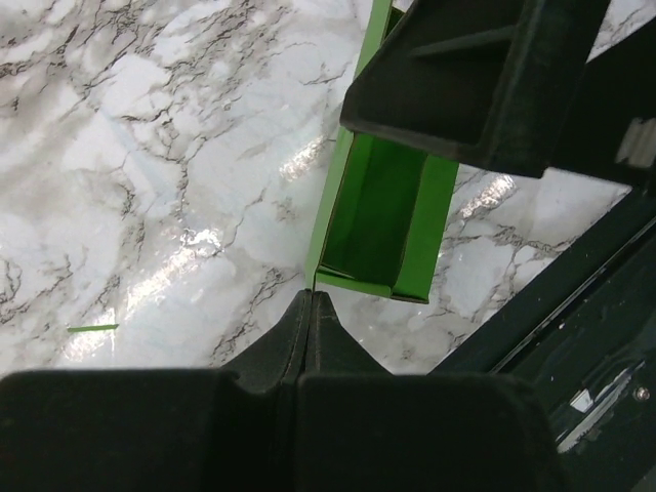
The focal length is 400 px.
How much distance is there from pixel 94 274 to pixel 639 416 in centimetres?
37.6

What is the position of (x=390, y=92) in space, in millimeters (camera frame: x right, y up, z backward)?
(17, 46, -118)

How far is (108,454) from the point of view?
0.030m

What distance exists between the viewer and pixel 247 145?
0.250m

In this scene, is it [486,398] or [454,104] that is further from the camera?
[454,104]

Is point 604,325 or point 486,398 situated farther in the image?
point 604,325

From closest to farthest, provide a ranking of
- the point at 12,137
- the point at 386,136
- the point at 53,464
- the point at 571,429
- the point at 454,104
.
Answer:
the point at 53,464 → the point at 454,104 → the point at 386,136 → the point at 12,137 → the point at 571,429

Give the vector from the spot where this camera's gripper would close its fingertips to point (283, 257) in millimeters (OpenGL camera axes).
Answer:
(-23, 14, -103)

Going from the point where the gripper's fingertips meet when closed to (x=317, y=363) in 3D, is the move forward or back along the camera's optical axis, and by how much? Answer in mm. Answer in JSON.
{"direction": "back", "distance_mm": 68}

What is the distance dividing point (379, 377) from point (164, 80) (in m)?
0.261

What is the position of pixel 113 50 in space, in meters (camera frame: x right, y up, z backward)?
(-0.131, 0.121, -0.239)

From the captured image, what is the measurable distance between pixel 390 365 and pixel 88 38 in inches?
10.76

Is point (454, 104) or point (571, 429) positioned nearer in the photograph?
point (454, 104)

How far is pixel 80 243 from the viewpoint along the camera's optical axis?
235 millimetres

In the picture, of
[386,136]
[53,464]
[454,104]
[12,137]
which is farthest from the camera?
[12,137]

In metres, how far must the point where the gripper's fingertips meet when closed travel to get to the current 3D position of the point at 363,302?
0.114

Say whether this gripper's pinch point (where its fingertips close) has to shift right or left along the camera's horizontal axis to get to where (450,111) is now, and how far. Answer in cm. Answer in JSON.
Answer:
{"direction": "right", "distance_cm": 3.6}

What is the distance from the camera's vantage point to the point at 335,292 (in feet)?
0.840

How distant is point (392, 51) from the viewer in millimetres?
117

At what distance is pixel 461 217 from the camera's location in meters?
0.268

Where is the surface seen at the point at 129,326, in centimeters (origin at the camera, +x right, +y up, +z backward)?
(-12.0, -4.5, -23.9)

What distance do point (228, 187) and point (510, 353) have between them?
0.720 ft

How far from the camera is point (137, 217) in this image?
0.788 feet

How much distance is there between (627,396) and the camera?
0.281 meters

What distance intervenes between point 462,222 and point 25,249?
0.885ft

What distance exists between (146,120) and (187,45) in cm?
5.3

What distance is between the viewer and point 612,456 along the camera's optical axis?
27.8 centimetres
